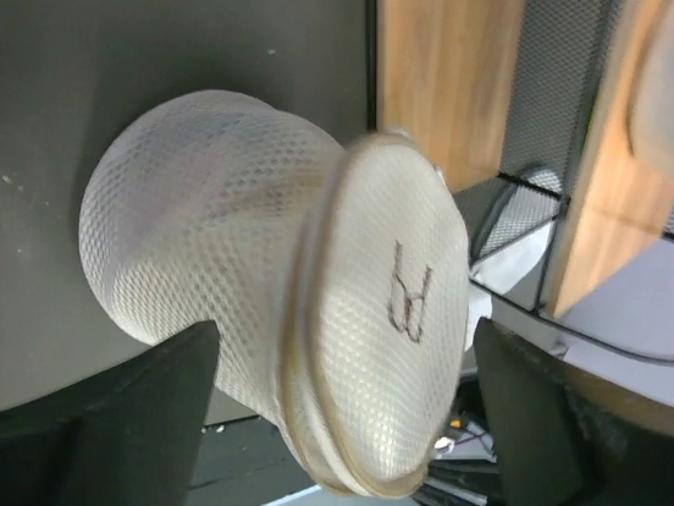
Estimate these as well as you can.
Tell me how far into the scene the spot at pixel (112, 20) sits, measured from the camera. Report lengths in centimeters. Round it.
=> 23 centimeters
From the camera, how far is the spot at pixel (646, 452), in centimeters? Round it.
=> 6 centimeters
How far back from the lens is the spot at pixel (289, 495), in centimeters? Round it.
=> 50 centimeters
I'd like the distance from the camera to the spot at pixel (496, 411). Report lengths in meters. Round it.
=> 0.12 meters
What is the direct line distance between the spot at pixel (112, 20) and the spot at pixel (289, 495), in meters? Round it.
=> 0.46 meters
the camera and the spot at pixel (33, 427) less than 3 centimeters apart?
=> no
